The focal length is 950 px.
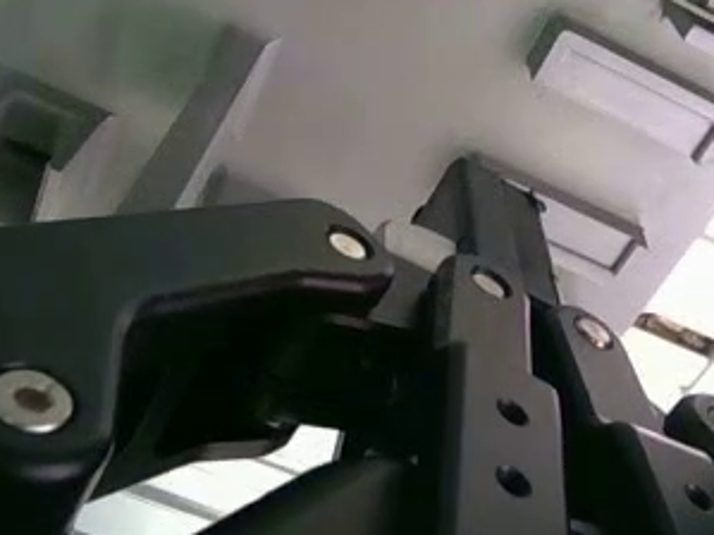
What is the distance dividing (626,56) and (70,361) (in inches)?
8.25

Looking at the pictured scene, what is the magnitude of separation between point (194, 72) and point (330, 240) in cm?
17.3

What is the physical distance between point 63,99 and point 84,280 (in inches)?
8.37

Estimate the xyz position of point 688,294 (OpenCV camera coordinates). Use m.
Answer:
(0.111, 0.009, 0.310)

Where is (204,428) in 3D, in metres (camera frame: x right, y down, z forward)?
(-0.018, 0.019, 0.111)

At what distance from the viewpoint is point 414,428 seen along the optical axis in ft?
0.337

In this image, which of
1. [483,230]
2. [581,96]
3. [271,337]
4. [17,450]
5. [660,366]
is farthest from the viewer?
[660,366]

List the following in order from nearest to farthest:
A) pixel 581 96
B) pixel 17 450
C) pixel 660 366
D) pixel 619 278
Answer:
pixel 17 450
pixel 581 96
pixel 619 278
pixel 660 366

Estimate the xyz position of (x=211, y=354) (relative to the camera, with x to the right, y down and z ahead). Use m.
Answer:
(-0.016, 0.010, 0.108)

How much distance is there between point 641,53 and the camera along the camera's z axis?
259 millimetres

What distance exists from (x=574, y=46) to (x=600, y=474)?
0.172 m

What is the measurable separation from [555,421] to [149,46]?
0.209m

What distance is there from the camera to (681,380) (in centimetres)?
33.0

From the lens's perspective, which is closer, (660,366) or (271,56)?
(271,56)

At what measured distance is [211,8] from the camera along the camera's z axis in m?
0.267

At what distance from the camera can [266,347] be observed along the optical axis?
113mm

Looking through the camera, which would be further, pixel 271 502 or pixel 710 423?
pixel 710 423

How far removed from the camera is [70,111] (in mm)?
283

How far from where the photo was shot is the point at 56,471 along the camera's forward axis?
71 millimetres

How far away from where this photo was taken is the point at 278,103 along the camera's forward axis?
0.280m

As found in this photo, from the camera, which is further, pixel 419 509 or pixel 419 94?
pixel 419 94

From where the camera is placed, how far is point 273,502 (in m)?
0.083
